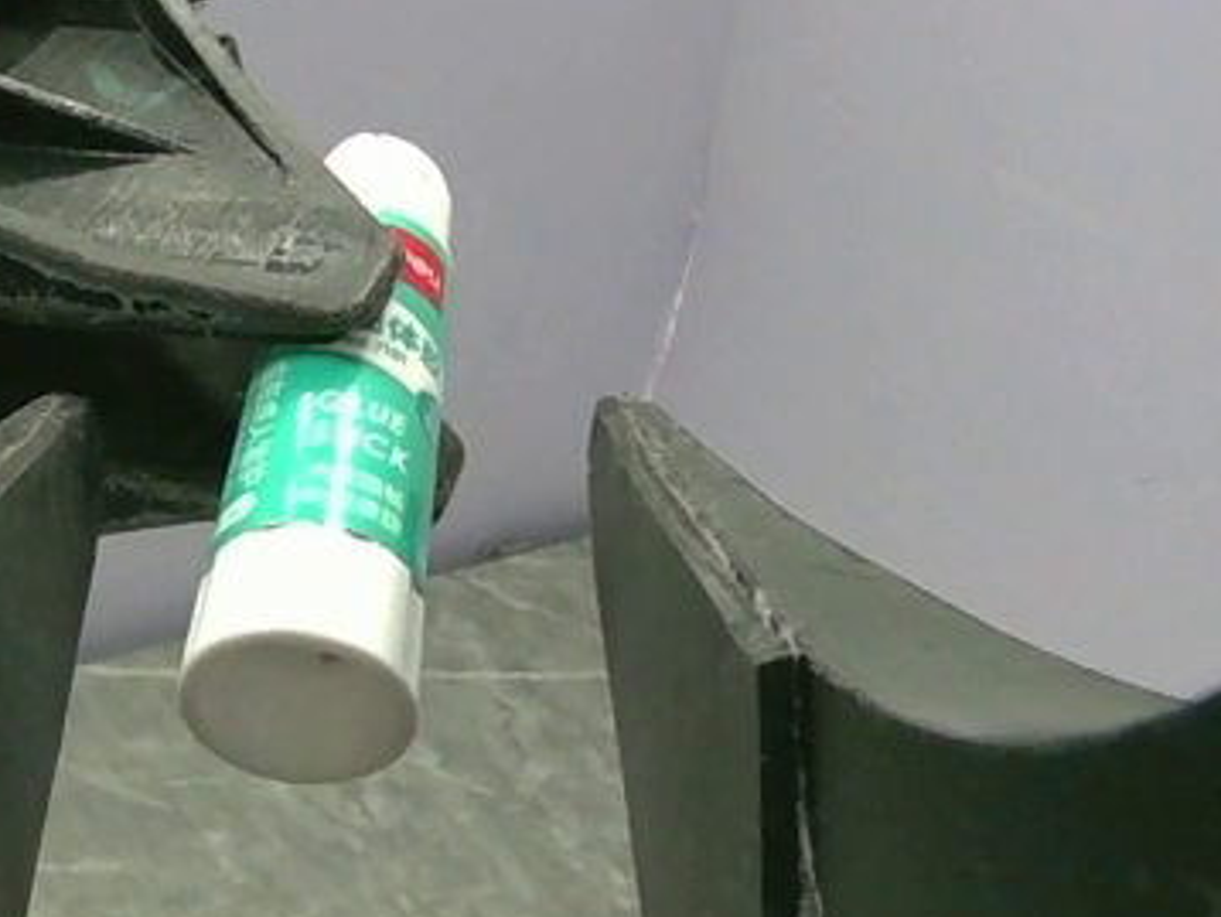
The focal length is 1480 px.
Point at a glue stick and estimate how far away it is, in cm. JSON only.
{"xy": [301, 628], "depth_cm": 11.9}
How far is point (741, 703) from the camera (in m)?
0.086
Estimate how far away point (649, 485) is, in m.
0.117
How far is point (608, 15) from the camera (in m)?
0.803
